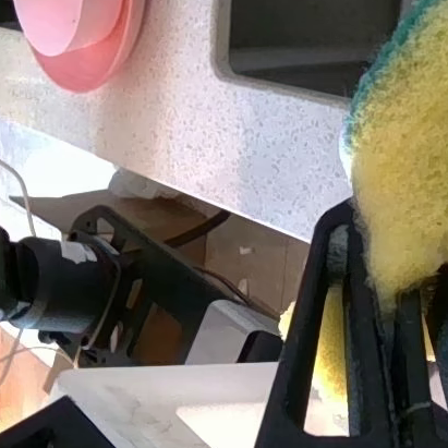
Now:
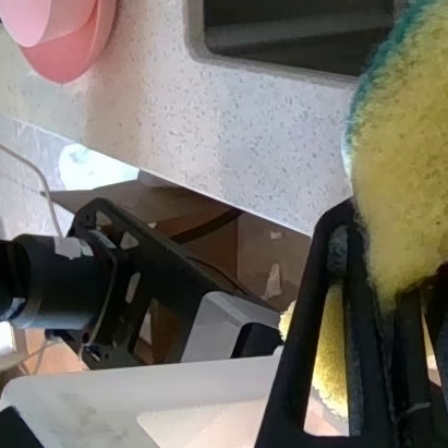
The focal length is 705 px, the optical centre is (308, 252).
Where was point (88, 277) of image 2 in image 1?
[92, 282]
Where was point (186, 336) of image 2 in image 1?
[190, 341]
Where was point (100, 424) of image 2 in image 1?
[147, 416]
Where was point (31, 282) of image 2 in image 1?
[38, 285]
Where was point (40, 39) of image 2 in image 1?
[63, 50]
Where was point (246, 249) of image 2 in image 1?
[213, 263]
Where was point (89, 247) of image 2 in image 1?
[93, 253]
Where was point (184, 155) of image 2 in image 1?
[202, 168]
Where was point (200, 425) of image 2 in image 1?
[226, 423]
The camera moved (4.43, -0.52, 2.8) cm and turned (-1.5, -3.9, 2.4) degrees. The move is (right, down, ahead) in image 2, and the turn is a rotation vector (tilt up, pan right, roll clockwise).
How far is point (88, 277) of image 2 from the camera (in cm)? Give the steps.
Same point in image 1: (92, 282)
Lens distortion: small
Corrected for the turn = (92, 282) rotated by (1.5, 3.9, -2.4) degrees = (145, 271)
Parallax in x = 145 - 88 = 57 px
Pixels from centre = 145 - 308 = -163 px
Depth = (focal length * move right - pixels from centre * move ahead) / parallax = (705 * 4.43 - (-163) * 2.8) / 57 = (3123.15 - (-456.4)) / 57 = 3579.55 / 57 = 62.8 cm
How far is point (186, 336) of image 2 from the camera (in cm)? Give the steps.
Same point in image 1: (190, 341)
Lens distortion: small
Corrected for the turn = (190, 341) rotated by (1.5, 3.9, -2.4) degrees = (243, 325)
Parallax in x = 243 - 186 = 57 px
Pixels from centre = 243 - 308 = -65 px
Depth = (focal length * move right - pixels from centre * move ahead) / parallax = (705 * 4.43 - (-65) * 2.8) / 57 = (3123.15 - (-182)) / 57 = 3305.15 / 57 = 58.0 cm
